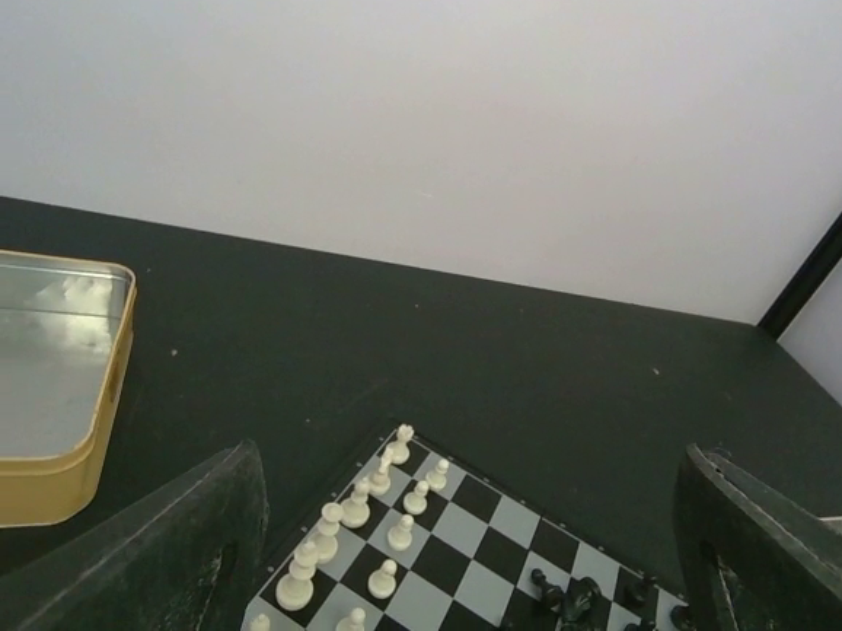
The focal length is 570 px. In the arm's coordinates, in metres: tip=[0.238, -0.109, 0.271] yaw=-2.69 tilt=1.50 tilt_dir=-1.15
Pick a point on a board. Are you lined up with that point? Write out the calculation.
Board: at (474, 554)
Spot straight below the gripper: below the image
Gap right in the image ≈ 0.092 m
Gap up in the image ≈ 0.171 m
Image right, in the arm's axes = (cos(yaw), sin(yaw)) = (cos(-2.69), sin(-2.69)) = (-0.900, -0.436)
Image up, in the arm's axes = (-sin(yaw), cos(yaw)) = (0.436, -0.900)
Move = gap right * image right + gap up * image up = 0.092 * (-0.900, -0.436) + 0.171 * (0.436, -0.900) = (-0.008, -0.194) m
Goal = tip + move = (0.238, -0.109) + (-0.008, -0.194) = (0.230, -0.303) m
Distance to move = sqrt((-0.008)^2 + (-0.194)^2) = 0.194 m
Lined up (within 0.02 m)? 0.194 >= 0.02, so no
